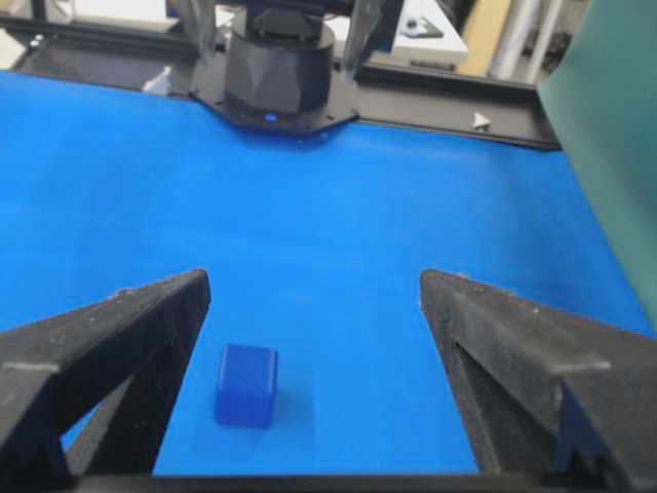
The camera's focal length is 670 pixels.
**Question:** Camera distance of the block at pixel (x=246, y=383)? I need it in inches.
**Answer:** Around 16.8 inches.

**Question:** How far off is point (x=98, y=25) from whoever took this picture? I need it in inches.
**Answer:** Around 34.6 inches.

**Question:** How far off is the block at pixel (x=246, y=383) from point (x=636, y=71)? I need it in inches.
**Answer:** Around 22.9 inches.

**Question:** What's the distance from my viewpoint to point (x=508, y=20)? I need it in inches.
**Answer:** Around 104.1 inches.

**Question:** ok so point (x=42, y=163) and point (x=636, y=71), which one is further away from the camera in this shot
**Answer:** Point (x=636, y=71).

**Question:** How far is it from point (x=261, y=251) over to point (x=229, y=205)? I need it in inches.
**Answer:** Around 2.8 inches.

